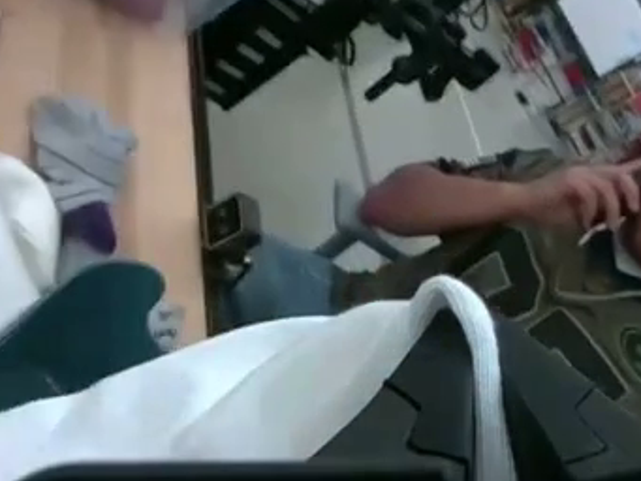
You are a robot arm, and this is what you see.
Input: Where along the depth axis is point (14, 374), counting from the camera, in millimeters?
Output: Roughly 362 millimeters from the viewpoint.
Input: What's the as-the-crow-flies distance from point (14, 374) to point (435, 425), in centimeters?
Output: About 35.1 centimeters, straight-line.
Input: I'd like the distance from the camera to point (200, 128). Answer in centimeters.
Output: Around 61.1 centimeters.
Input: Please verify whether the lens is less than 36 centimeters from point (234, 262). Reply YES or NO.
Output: NO
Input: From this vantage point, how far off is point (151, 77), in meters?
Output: Around 0.584 meters.
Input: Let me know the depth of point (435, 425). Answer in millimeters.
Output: Estimated at 64 millimeters.
